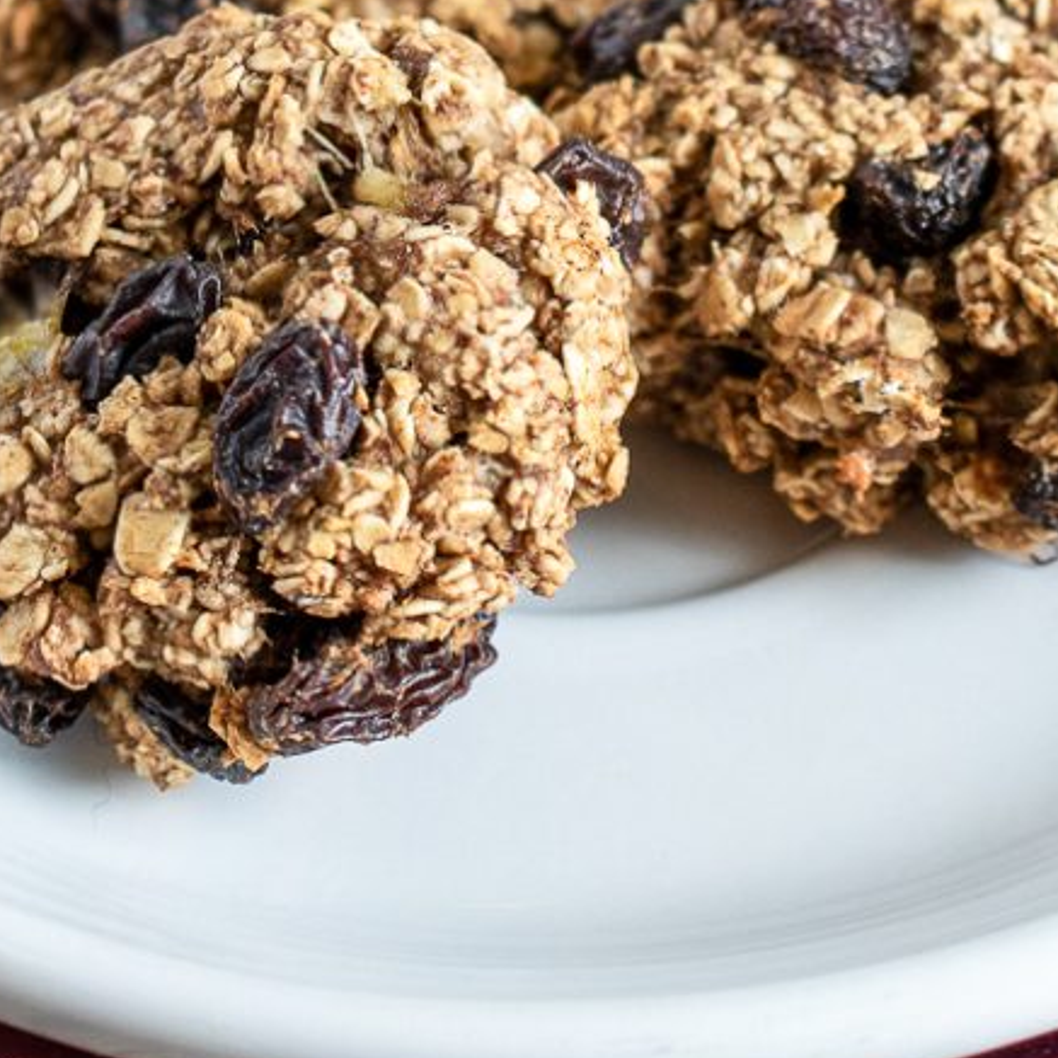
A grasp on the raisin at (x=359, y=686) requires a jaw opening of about 0.9 centimetres.
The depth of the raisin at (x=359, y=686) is 28.7 centimetres.
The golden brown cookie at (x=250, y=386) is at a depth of 28.5 centimetres.
